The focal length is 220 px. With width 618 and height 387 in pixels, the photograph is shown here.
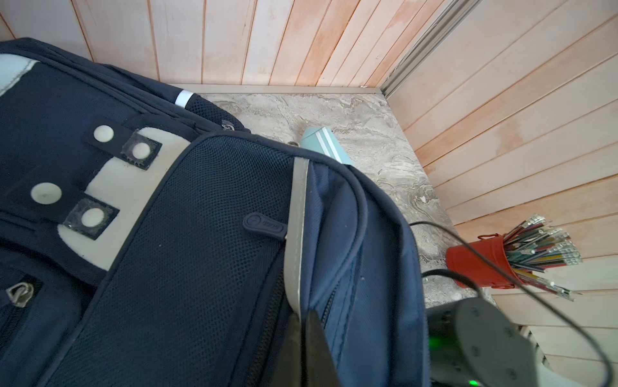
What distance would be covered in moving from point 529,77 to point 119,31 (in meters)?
0.758

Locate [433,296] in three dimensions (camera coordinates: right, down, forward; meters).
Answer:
(0.274, 0.190, 0.453)

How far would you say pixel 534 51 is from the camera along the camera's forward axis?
0.452 m

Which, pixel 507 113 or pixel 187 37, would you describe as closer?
pixel 187 37

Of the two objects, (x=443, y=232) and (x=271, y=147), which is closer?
(x=271, y=147)

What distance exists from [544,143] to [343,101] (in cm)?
44.9

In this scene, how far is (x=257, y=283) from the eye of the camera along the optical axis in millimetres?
130

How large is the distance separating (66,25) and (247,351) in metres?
0.408

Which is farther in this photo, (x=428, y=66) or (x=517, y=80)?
(x=428, y=66)

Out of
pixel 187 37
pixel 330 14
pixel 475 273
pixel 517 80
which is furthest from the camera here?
pixel 517 80

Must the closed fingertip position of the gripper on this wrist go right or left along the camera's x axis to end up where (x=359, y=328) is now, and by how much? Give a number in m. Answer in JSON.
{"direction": "right", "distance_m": 0.029}

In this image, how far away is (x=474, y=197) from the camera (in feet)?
1.964

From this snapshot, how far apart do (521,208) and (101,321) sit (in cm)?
77.1

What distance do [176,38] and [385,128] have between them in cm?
50.1

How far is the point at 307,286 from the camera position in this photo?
0.094m

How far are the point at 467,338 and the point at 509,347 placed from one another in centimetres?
3.5

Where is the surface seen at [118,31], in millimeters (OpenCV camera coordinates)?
(-249, -212, 293)

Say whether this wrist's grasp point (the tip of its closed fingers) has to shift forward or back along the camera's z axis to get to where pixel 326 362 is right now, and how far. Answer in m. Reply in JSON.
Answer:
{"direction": "back", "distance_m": 0.029}

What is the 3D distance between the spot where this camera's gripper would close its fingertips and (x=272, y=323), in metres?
0.027

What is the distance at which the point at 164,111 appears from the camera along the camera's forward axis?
0.801 ft

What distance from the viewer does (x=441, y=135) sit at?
625 mm

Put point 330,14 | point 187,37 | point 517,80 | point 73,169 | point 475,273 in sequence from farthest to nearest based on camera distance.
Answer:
point 517,80
point 475,273
point 330,14
point 187,37
point 73,169

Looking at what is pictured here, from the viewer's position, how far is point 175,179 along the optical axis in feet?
0.539

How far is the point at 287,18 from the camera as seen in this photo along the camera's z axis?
380 mm

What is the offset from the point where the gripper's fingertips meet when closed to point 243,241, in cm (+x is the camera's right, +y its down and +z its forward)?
(-3.8, -2.5, 4.8)

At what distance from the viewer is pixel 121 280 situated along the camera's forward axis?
14.4 cm

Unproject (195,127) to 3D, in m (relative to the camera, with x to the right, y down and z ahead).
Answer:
(-0.127, -0.079, 0.258)
